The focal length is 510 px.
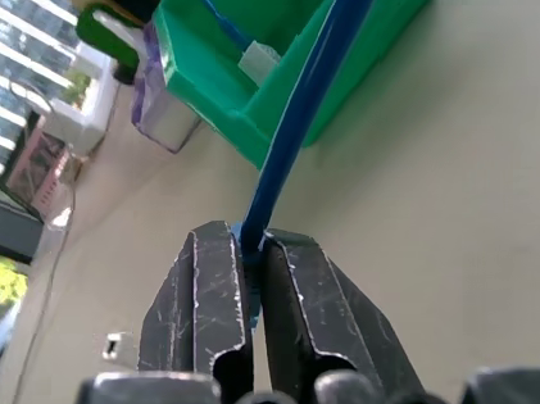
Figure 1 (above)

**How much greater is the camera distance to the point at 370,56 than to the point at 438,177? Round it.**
6cm

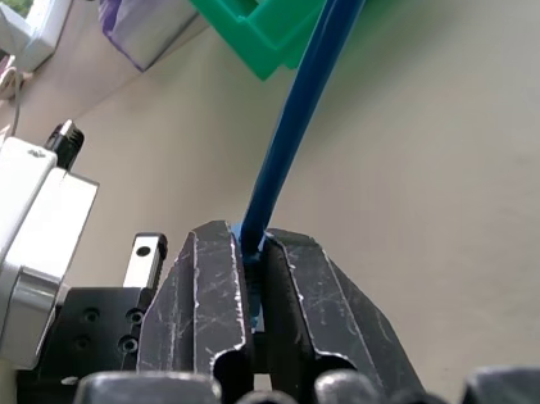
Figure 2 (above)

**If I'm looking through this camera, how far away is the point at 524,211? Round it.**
17cm

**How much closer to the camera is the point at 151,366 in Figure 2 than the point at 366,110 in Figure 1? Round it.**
19cm

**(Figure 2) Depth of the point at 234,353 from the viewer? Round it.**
6cm

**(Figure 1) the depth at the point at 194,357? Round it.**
6cm

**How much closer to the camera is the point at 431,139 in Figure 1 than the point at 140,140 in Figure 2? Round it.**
17cm

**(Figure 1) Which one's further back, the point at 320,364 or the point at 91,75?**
the point at 91,75

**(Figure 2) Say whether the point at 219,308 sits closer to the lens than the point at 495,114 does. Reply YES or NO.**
YES

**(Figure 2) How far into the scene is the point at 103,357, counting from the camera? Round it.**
14cm

